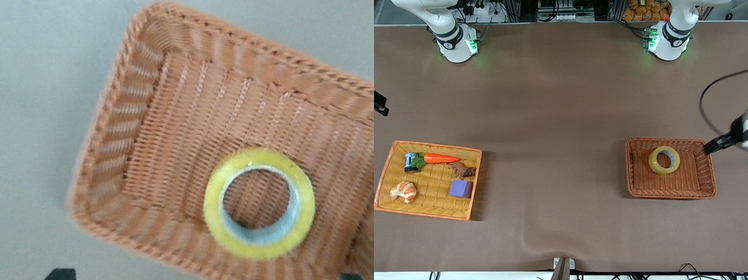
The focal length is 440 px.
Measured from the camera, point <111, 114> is 447 millimetres away.
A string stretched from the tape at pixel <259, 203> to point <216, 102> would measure 124 millimetres.
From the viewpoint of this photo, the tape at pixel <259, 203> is 503 millimetres away.
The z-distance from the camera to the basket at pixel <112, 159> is 485 millimetres.
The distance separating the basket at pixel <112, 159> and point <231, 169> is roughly 127 millimetres.
